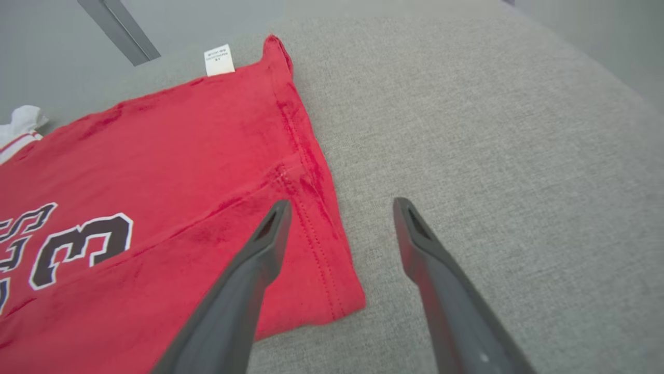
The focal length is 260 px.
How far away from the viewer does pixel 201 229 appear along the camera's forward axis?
16.4cm

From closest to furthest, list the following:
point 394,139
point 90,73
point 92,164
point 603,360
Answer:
point 603,360, point 394,139, point 92,164, point 90,73

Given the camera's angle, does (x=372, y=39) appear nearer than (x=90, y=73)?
Yes

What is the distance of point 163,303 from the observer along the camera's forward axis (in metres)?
0.15

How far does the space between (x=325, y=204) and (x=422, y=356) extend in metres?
0.09

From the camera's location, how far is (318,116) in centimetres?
20.3

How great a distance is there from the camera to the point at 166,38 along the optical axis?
59.0 cm

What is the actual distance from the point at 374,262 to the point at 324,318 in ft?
0.13

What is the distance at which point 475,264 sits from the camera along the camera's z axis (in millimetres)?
135

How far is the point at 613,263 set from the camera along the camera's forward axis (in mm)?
125

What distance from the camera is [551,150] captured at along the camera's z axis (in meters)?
0.16

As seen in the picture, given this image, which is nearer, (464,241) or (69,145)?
(464,241)

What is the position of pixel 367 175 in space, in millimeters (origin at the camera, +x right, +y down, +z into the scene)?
(24, -8, 169)

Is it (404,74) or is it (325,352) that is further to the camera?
(404,74)

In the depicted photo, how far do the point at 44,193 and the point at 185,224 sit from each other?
15.5 centimetres

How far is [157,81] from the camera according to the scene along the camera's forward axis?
0.923 feet

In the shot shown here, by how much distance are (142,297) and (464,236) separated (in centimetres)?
19.1

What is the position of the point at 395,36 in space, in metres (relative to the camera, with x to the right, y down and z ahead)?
(0.063, -0.150, 0.251)

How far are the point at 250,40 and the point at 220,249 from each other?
254mm

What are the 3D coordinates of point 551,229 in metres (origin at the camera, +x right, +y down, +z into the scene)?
(0.121, 0.023, 0.138)

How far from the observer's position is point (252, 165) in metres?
0.18

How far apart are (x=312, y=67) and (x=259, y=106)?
2.66 inches

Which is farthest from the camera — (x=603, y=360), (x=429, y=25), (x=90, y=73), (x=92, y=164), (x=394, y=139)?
(x=90, y=73)
